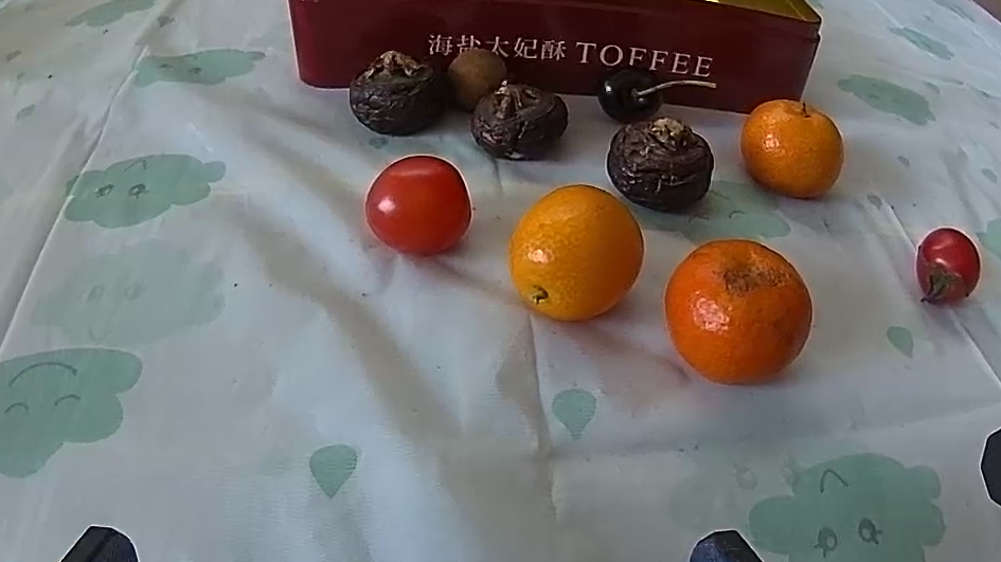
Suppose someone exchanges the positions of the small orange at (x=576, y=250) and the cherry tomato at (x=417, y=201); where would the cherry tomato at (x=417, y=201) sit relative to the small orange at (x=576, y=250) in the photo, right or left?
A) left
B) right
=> B
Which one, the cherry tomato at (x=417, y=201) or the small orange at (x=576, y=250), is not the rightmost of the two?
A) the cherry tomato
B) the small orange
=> A
